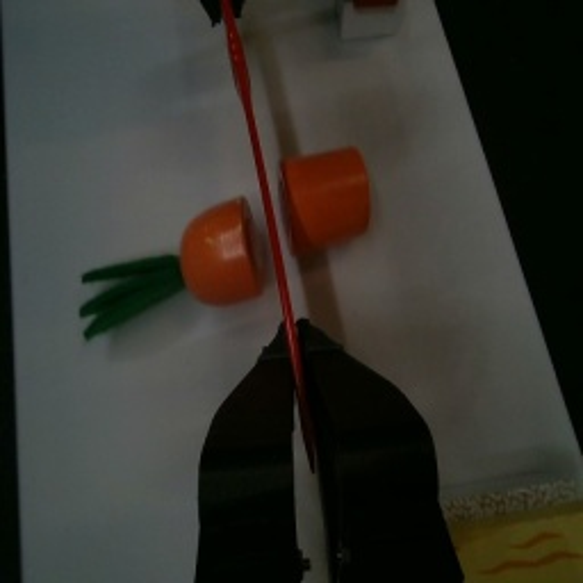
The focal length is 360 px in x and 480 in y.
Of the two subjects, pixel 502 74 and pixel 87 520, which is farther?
pixel 502 74

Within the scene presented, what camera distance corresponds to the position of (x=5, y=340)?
181mm

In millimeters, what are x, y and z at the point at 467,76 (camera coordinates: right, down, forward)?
(103, -96, 207)

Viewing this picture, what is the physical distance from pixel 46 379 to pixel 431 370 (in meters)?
0.195

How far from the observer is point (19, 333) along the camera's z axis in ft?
0.603

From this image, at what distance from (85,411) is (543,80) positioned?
11.35 inches

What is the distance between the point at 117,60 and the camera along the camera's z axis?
206 millimetres

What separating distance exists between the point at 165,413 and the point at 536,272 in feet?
0.664

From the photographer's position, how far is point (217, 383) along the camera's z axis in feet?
0.591

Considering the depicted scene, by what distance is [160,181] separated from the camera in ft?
0.642

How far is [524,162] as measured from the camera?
0.655ft

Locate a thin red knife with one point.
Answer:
(272,210)

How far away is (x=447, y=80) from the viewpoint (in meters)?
0.206

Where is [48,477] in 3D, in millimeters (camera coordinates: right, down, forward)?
(-120, 67, 174)

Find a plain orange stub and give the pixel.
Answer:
[324,194]

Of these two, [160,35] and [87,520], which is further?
[160,35]

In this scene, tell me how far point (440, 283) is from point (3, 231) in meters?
0.236

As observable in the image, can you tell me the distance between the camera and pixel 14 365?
18.1cm
